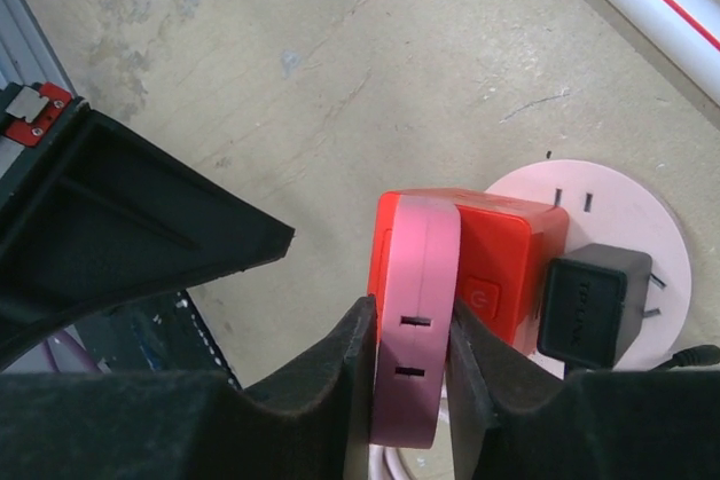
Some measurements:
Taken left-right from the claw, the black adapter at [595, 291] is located 6 cm right.
